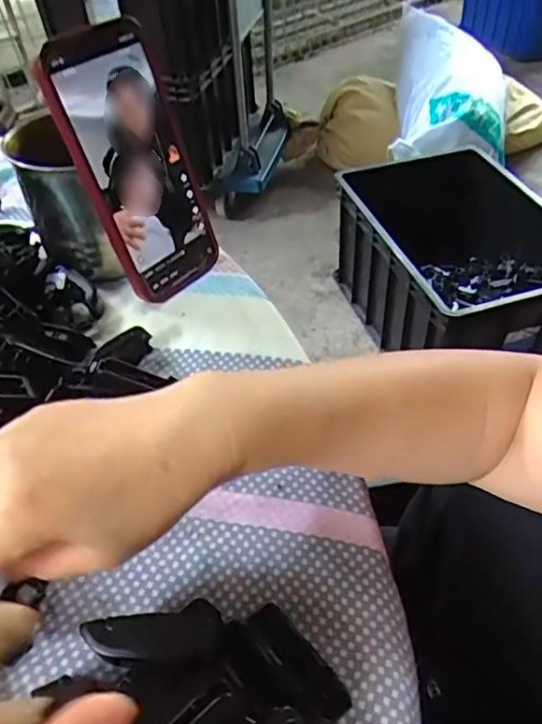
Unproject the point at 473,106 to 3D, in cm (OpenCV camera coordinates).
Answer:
(64.0, -79.8, 191.0)

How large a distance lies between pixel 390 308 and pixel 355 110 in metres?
1.09

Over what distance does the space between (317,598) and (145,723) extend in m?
0.09

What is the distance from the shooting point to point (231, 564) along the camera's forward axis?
0.935 ft

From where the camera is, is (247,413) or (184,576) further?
(184,576)

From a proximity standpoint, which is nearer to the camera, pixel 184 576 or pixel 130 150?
pixel 184 576

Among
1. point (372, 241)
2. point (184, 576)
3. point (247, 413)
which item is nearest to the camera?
point (247, 413)

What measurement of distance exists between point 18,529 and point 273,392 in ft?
0.38

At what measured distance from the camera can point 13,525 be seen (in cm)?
21.2

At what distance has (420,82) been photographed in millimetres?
2074

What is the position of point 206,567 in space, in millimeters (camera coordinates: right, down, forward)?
(-31, 101, 284)

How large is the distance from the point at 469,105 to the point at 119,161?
1755 mm

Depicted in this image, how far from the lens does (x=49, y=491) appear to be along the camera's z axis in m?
0.21

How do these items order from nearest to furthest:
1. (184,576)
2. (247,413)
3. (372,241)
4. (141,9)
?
(247,413) → (184,576) → (372,241) → (141,9)

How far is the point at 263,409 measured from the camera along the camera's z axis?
10.06 inches

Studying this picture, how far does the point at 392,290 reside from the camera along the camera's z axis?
1.42 m

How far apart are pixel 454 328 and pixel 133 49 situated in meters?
0.96

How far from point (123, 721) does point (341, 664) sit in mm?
115

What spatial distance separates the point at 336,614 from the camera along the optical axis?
0.26 metres

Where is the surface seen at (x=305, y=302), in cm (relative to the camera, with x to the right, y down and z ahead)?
(10.4, -17.1, 177.5)

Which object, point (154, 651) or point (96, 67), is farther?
point (96, 67)

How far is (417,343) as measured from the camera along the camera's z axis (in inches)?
51.49

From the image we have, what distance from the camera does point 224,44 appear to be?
6.174ft
